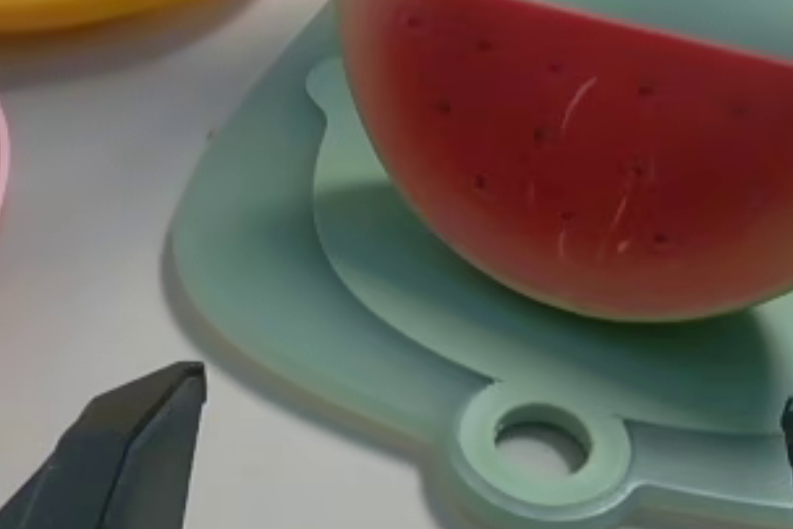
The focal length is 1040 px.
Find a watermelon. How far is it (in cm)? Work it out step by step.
Pixel: (632, 174)
Endpoints: (590, 316), (658, 33)
Size in the image = sqrt((658 - 590)^2 + (316 - 33)^2) = 291 px
Physical size: about 6.1 cm
Distance from the camera = focal length * physical size / size in the image = 1040 * 6.1 / 291 = 21.8 cm
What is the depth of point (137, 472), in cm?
10.0
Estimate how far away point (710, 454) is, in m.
0.212
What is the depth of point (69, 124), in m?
0.300
